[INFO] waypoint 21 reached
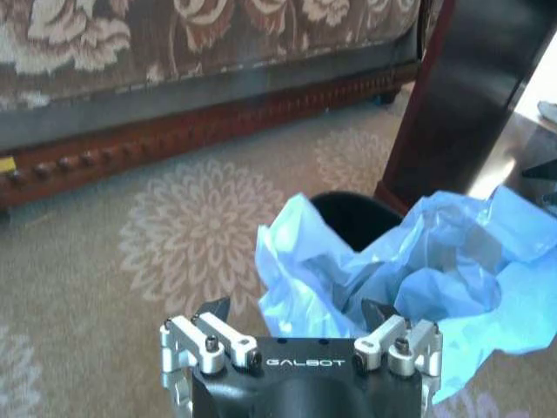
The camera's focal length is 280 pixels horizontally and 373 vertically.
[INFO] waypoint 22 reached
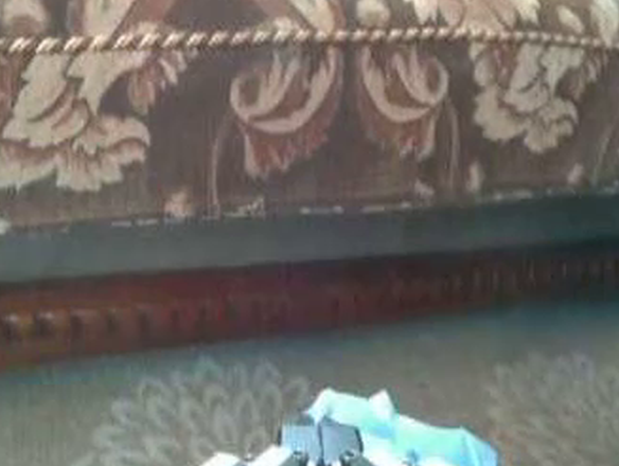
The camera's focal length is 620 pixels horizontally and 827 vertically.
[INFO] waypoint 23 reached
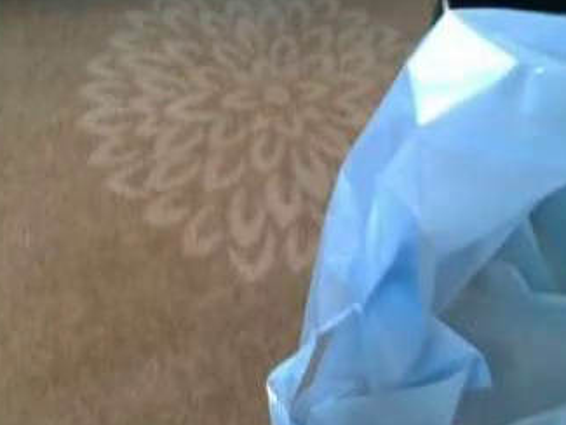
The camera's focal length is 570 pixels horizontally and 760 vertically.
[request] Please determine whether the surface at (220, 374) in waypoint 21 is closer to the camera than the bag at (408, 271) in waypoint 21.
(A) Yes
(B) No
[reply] A
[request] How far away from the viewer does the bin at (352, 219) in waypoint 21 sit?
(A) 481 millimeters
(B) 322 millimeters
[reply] A
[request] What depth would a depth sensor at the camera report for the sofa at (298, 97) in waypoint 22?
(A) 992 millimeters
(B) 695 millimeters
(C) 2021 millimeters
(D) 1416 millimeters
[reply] B
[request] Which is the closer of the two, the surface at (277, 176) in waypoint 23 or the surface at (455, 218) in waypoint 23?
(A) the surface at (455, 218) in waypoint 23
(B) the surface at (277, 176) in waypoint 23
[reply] A
